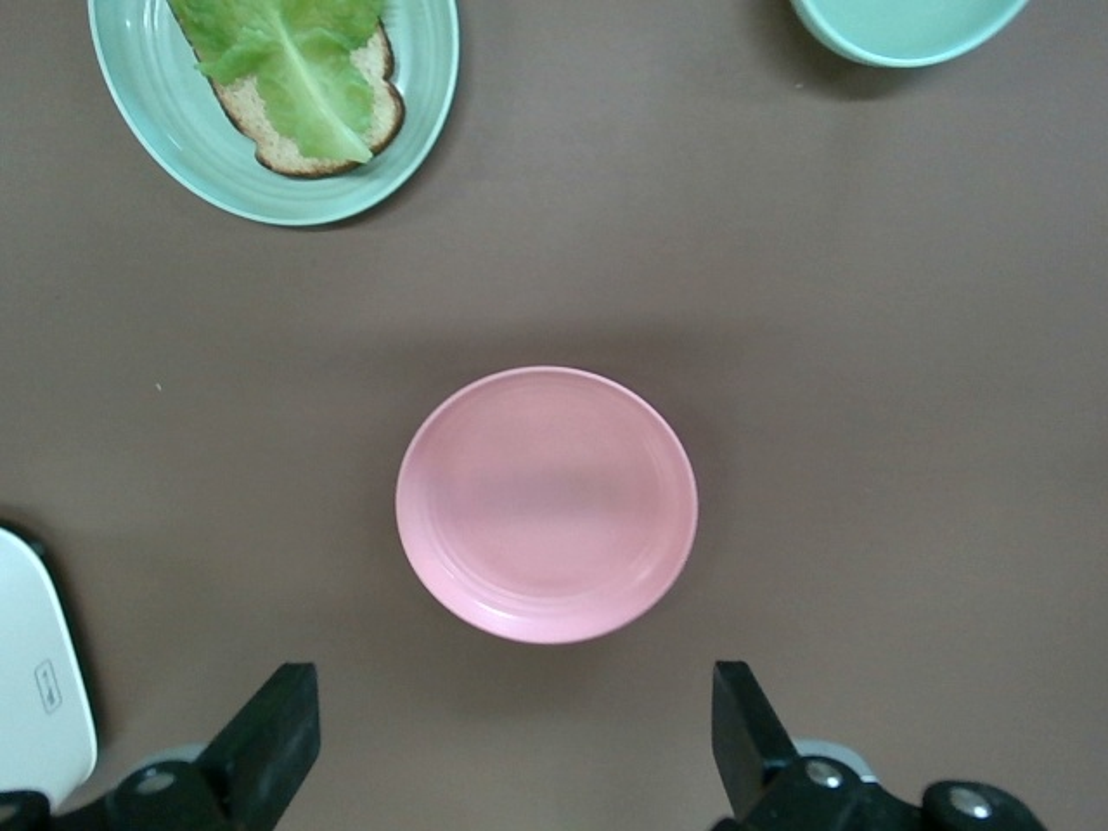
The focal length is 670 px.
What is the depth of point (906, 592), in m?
0.484
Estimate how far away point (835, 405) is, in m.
0.444
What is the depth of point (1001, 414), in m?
0.445
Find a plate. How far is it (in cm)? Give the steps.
Pixel: (547, 485)
Opposite edges: (397, 505), (696, 505)
Span in the image = 696 − 397 = 299 px
Real span ≈ 19.8 cm
Distance = focal length × real span / span in the image = 670 × 19.8 / 299 = 44.4 cm
